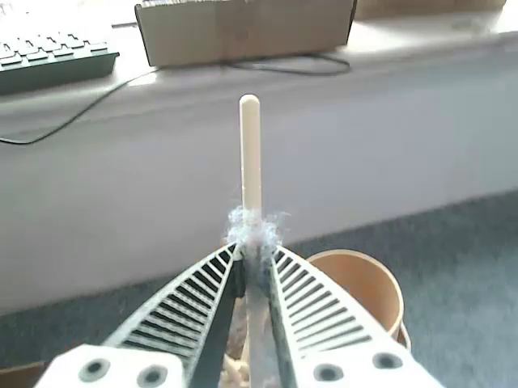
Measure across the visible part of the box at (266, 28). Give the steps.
Actual size ≈ 17.9 cm
Edge pixels: (142, 37), (350, 22)
Apparent size = sqrt((350 - 142)^2 + (37 - 22)^2) = 209 px
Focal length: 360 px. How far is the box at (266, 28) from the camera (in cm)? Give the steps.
Depth = focal length * actual size / apparent size = 360 * 17.9 / 209 = 30.8 cm
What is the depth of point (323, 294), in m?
0.100
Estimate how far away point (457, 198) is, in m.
0.576
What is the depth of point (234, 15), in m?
0.299
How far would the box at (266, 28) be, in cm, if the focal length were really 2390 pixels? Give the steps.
Depth = focal length * actual size / apparent size = 2390 * 17.9 / 209 = 204.7 cm
